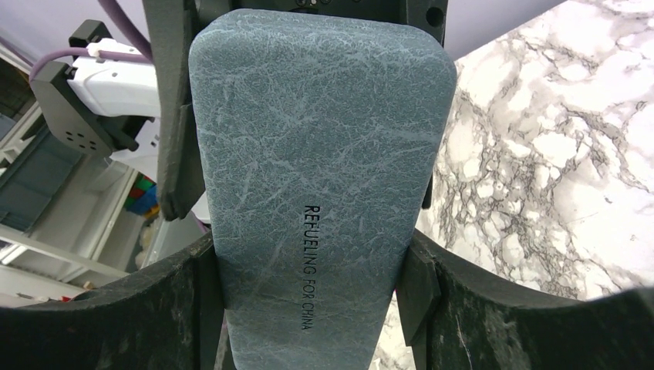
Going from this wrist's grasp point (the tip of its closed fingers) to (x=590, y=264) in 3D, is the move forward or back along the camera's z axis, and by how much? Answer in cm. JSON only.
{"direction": "forward", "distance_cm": 18.7}

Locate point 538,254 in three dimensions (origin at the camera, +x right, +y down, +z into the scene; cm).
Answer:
(23.3, 7.5, 36.9)

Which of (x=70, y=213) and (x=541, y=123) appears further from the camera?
(x=70, y=213)

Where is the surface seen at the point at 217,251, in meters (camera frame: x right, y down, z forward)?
(-0.038, 0.022, 0.114)

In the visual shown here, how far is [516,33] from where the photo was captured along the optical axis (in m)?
0.560

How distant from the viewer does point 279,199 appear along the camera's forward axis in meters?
0.099

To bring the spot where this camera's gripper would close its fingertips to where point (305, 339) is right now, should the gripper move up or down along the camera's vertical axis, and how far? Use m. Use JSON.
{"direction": "down", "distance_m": 0.046}

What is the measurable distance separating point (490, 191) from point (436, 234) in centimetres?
9.1

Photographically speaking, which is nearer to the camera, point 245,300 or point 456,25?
point 245,300

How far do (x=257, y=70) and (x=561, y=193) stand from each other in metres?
0.425

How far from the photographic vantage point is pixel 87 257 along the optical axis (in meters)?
1.898

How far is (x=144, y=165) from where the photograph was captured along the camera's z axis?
0.434 meters

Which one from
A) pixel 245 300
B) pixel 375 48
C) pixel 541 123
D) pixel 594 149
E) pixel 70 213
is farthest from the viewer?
pixel 70 213

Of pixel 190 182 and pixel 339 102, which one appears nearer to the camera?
pixel 339 102

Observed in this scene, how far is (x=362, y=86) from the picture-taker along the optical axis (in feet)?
0.261

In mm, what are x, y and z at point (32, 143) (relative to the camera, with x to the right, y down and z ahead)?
(-1580, -231, 1753)

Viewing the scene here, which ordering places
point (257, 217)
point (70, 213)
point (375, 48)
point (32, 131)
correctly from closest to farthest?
point (375, 48)
point (257, 217)
point (32, 131)
point (70, 213)

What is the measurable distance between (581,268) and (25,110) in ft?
8.857

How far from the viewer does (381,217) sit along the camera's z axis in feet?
0.337

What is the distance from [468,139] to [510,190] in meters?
0.115

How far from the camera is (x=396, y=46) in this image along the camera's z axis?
0.076 metres

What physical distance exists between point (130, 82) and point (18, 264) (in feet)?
7.446

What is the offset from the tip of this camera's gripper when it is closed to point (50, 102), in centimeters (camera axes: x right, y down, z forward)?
(-26.3, -10.0, 17.0)

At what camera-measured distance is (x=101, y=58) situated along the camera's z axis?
312mm

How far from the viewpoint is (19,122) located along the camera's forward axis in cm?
185.5

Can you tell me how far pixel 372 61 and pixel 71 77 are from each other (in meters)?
0.344

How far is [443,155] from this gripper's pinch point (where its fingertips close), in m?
0.420
